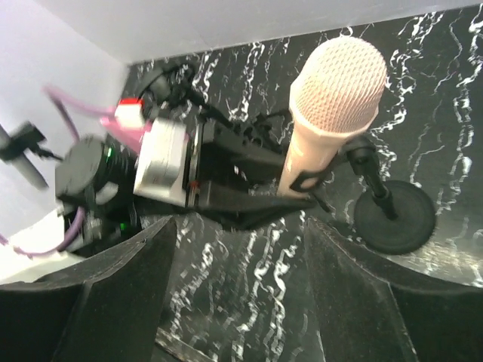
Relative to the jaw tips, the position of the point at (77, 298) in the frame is lower.
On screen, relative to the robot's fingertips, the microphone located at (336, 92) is higher.
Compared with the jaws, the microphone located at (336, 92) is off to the right.
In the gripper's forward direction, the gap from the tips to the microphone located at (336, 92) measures 6.4 cm.
